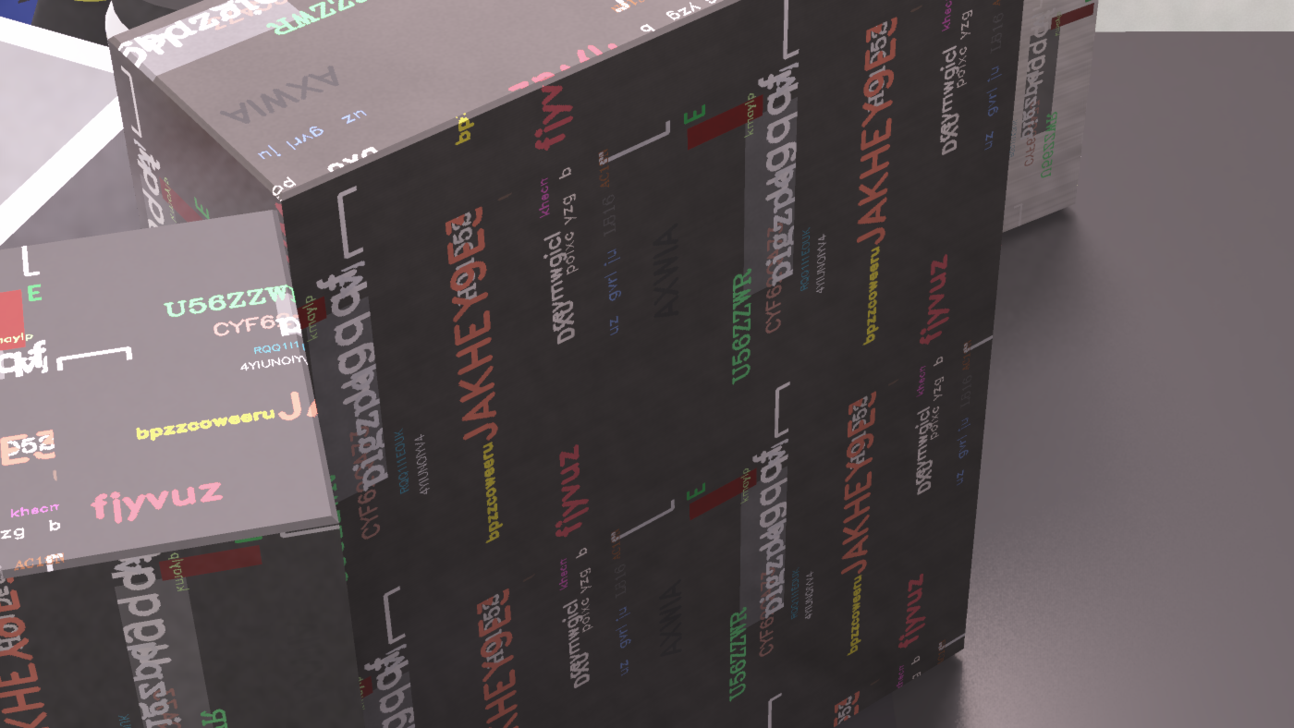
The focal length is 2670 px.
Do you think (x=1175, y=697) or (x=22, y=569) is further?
(x=1175, y=697)

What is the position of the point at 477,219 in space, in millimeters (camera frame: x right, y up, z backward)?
(-28, 24, -437)

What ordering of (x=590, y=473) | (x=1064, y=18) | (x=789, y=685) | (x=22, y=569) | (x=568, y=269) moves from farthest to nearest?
(x=1064, y=18), (x=789, y=685), (x=590, y=473), (x=568, y=269), (x=22, y=569)

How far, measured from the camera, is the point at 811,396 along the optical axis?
522mm

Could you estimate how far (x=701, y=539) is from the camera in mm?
525

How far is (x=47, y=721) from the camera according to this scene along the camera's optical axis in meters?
0.362

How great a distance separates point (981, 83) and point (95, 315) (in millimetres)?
191

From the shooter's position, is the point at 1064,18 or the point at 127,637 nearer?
the point at 127,637

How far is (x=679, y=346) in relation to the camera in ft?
1.601

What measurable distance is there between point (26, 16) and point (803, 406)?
28.5 cm

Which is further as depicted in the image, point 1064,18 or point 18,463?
point 1064,18

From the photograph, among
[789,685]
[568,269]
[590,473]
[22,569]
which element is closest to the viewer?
[22,569]

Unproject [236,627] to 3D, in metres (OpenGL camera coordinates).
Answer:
(-0.055, -0.035, -0.358)

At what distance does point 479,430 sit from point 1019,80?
276 mm

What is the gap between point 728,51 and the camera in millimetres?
453

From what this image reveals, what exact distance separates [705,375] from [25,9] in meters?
0.286

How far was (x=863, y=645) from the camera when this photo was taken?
1.917 ft

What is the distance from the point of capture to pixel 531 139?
1.426 ft

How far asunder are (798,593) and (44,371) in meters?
0.223

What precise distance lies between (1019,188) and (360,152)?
0.338 m

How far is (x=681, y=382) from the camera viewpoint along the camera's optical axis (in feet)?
1.620

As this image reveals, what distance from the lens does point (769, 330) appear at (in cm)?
50.2

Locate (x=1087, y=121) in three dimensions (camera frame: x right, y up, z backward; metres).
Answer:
(0.127, 0.070, -0.770)
